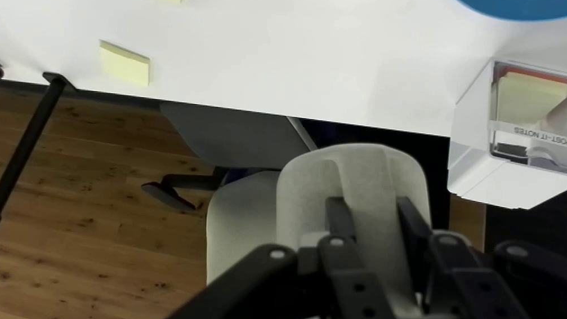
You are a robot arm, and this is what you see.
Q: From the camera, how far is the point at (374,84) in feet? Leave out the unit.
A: 2.0
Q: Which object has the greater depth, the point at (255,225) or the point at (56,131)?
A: point at (56,131)
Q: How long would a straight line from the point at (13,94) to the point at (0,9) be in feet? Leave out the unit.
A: 9.5
